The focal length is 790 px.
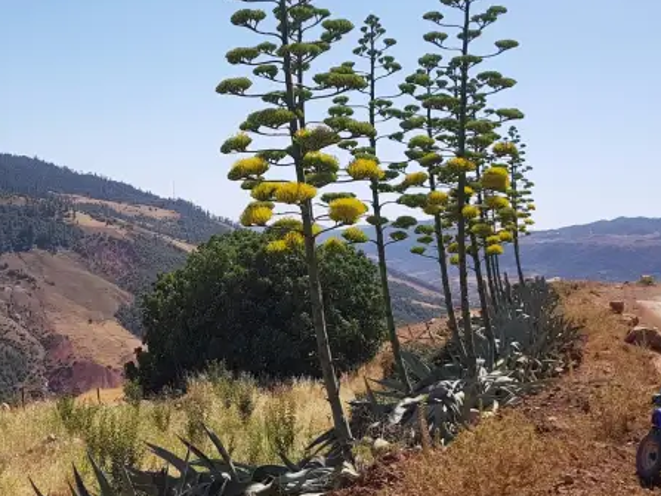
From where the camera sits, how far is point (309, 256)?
7.69m

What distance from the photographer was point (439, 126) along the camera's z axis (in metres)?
12.4

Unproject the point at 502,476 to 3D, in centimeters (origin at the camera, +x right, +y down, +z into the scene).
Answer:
(131, 179, 654)

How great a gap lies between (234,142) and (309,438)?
5.31 meters

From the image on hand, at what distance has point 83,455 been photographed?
35.9ft

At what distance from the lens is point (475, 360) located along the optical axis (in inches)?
463

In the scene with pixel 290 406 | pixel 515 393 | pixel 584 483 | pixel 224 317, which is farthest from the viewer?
pixel 224 317

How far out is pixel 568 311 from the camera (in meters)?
21.7

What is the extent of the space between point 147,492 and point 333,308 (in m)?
18.3

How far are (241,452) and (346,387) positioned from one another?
8099 mm

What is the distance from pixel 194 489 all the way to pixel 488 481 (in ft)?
8.06

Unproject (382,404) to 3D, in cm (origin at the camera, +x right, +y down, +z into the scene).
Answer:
(62, 199, 1031)

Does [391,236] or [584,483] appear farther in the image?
[391,236]

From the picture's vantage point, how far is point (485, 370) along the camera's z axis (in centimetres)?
1247

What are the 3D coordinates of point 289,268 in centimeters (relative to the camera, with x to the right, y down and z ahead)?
(-135, 65, 2509)

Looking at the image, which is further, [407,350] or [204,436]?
[407,350]

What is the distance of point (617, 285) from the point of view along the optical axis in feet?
155

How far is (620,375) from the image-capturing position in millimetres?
12125

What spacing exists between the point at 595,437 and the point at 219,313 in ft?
56.9

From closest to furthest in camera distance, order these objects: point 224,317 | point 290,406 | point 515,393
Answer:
point 515,393 < point 290,406 < point 224,317

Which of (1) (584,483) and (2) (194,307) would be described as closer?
(1) (584,483)

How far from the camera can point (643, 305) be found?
1163 inches

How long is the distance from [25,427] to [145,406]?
305 cm
